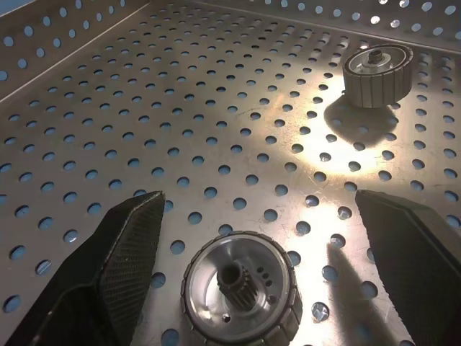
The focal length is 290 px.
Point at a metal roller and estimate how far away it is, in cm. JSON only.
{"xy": [377, 72], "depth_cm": 15.6}
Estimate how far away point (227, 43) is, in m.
0.22
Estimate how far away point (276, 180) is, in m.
0.14
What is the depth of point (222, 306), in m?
0.09
